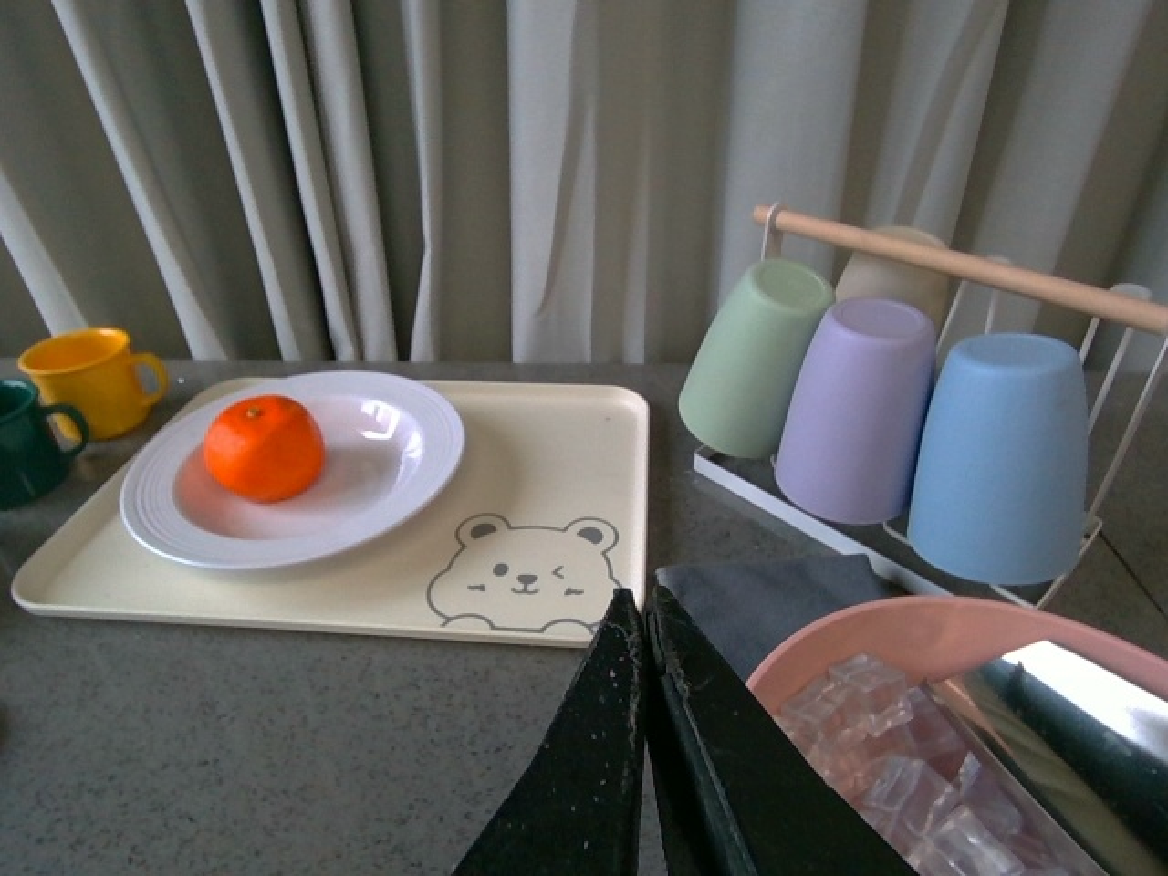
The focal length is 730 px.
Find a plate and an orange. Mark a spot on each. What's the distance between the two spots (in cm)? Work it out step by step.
Plate: pixel (395, 437), depth ≈ 53.8 cm
Orange: pixel (265, 442), depth ≈ 46.6 cm
Offset across the image ≈ 6.5 cm
Depth offset = 53.8 - 46.6 = 7.2 cm
Straight-line distance = √(offset across the image² + depth offset²) = √(6.5² + 7.2²) = 9.7 cm
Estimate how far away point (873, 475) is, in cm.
37.2
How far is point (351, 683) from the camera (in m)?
0.375
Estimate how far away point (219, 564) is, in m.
0.401
